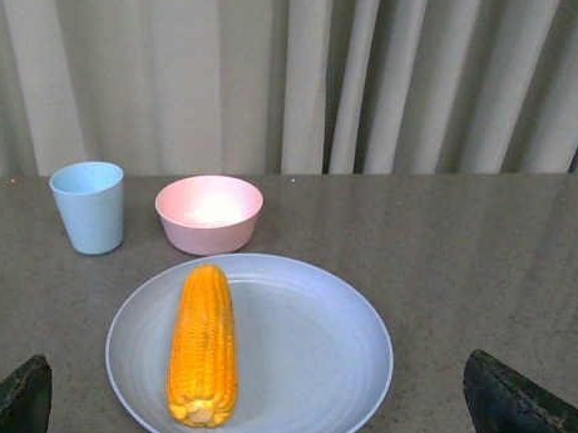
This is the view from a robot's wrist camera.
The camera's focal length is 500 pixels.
Query: If I tell you to grab whichever is farther right in the image, which do you take, the corn or the cup?
Result: the corn
Query: Which way should I slide the crop box to centre the corn, left or right?
Result: left
Query: If the only one of the corn and the cup left unmoved is the one nearest the lens, is the cup left unmoved?
Result: no
Query: Which way does the cup travel if it's shoved inward, toward the photo's middle, left or right?
Result: right
Query: Would `dist(the cup) > dist(the corn)` evaluate to true, with dist measured from the camera?
Result: yes
